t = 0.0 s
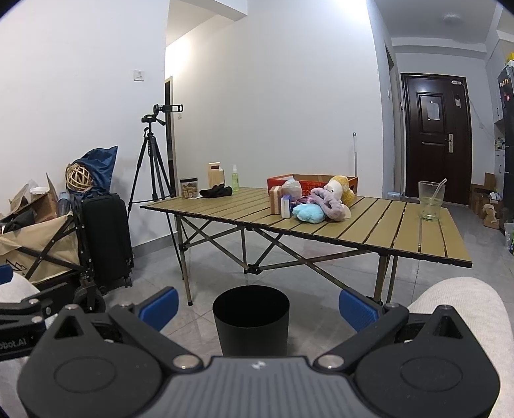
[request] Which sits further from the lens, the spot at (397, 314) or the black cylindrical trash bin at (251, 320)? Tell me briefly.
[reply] Probably the black cylindrical trash bin at (251, 320).
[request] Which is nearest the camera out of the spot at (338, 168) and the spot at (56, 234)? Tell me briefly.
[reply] The nearer one is the spot at (56, 234).
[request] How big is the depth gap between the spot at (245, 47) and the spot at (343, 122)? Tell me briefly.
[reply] The spot at (245, 47) sits 1.5 ft further back.
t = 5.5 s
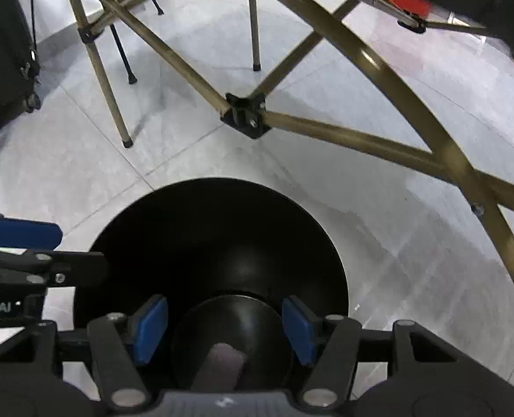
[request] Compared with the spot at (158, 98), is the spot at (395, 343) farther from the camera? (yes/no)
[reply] no
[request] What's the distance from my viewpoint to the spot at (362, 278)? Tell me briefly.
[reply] Around 1.7 ft.
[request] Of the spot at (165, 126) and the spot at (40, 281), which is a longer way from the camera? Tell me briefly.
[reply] It's the spot at (165, 126).
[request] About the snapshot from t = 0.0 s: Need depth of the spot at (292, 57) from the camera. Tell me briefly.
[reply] 7.0 ft or so.
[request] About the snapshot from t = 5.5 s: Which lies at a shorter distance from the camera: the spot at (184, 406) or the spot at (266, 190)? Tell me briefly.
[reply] That would be the spot at (184, 406).
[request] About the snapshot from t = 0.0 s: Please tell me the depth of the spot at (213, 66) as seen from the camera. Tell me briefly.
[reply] Roughly 9.2 ft from the viewpoint.
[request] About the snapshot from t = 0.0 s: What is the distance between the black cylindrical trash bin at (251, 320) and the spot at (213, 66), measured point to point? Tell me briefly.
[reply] 10.1 ft or so.
